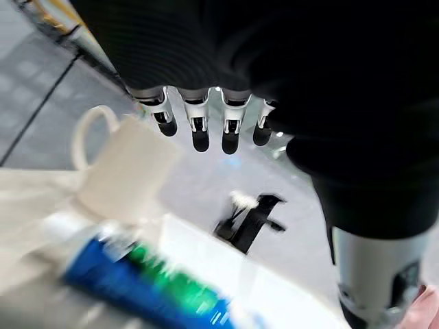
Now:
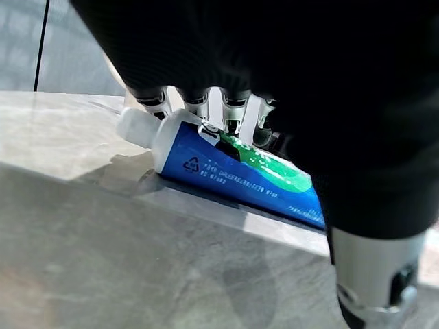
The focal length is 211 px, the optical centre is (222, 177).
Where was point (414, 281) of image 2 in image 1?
on the gripper
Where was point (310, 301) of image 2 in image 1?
out of view
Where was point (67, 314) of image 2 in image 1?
out of view
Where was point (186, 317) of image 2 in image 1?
out of view
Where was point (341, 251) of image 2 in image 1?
on the gripper
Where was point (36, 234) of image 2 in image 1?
out of view
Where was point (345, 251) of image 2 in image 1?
on the gripper
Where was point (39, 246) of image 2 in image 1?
out of view
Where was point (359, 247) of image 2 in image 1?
on the gripper
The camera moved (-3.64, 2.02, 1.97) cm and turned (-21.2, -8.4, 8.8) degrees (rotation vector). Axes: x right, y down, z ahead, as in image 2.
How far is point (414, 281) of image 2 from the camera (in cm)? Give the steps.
Match in image 1: it moves with the camera, so can't triangulate
Estimated depth ≈ 6.0 cm
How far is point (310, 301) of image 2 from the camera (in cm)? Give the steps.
Match in image 1: out of view, so can't triangulate
Estimated depth ≈ 12.6 cm
